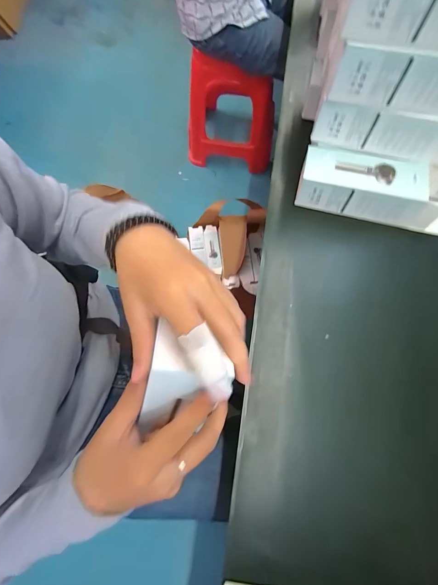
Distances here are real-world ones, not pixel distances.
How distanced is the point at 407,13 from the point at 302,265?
346 mm

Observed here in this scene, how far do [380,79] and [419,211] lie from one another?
171 mm

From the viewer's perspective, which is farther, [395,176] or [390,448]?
[390,448]

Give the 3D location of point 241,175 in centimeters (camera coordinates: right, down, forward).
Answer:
(12.6, -59.0, 136.3)

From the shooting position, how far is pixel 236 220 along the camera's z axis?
1135 mm

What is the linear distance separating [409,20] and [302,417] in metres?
0.494

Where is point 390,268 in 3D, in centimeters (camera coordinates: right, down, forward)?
(27.8, -4.0, 42.7)

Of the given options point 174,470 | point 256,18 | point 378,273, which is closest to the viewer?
point 174,470

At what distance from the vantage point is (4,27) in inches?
62.82

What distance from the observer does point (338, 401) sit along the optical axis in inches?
17.31

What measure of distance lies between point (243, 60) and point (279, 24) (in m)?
0.139

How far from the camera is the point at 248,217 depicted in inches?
43.80

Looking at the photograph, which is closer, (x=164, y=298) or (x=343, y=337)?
(x=164, y=298)

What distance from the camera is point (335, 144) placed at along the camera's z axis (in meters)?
0.360

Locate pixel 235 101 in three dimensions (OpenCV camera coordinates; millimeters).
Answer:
(97, -1003, 1402)

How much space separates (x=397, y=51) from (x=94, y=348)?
0.497 m

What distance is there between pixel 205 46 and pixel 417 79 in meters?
0.854

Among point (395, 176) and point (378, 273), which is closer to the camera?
point (395, 176)

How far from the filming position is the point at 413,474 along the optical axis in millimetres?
362

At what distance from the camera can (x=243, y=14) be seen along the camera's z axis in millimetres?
762

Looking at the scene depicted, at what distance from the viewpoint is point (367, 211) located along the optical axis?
374 mm

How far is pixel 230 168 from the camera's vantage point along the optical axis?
1.348m

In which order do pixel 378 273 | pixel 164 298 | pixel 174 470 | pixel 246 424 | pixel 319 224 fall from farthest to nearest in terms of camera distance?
pixel 319 224 > pixel 378 273 > pixel 246 424 > pixel 174 470 > pixel 164 298
